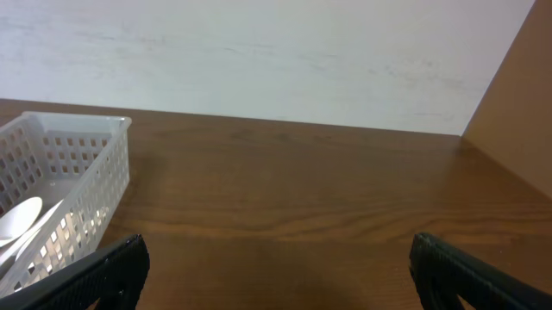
How much does the wrist need to advance for the fingertips to be even with the white basket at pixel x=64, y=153 (metres)? A rough figure will do. Leave out the unit. 0.25
How close are the fingertips to the white spoon at pixel x=18, y=220, distance-wise (metres)? A rough figure will do. Leave out the unit. 0.33
gripper has to go left to reach the white basket? Answer yes or no. yes
